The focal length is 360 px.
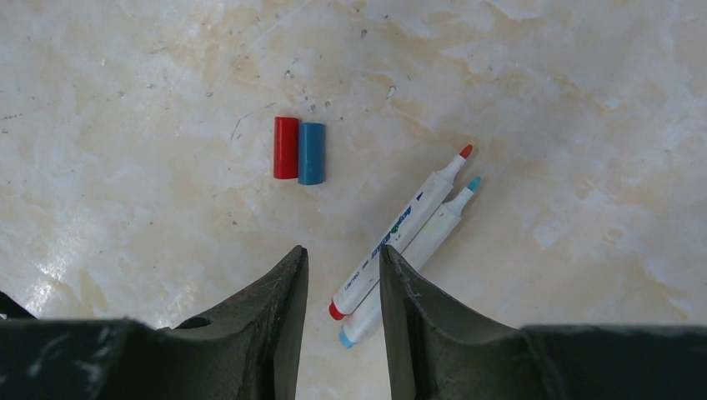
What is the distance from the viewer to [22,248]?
0.717 ft

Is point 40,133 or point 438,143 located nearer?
point 438,143

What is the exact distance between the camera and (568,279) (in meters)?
0.183

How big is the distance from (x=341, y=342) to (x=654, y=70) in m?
0.200

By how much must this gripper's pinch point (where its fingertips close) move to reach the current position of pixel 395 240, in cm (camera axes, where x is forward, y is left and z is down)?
(3.2, -2.5, -0.2)

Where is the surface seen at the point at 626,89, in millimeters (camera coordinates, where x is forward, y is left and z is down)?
(162, -124, -52)

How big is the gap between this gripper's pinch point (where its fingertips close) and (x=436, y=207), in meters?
0.058

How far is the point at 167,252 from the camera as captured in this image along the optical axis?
20.7 centimetres

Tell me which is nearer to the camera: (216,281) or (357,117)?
(357,117)

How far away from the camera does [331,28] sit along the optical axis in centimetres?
17.2

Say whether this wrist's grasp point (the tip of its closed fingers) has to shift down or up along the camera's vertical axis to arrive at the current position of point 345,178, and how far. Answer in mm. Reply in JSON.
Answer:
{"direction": "up", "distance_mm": 33}

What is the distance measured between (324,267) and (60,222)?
0.528 ft

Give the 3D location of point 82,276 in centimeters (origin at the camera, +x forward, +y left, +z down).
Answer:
(21.7, 16.6, 4.5)

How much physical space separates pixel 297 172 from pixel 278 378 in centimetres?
11.9

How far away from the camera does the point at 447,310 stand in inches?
3.20

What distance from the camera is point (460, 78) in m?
0.170

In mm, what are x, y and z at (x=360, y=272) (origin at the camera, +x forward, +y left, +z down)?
(193, -4, 38)

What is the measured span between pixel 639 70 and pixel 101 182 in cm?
28.0

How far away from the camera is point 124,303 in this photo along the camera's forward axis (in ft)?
0.714

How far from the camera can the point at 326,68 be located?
6.94 inches

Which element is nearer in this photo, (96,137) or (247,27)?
(247,27)

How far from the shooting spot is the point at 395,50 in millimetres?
171

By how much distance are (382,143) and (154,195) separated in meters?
0.130

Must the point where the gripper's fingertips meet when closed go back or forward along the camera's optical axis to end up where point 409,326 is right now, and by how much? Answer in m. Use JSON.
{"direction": "back", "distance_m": 0.077}
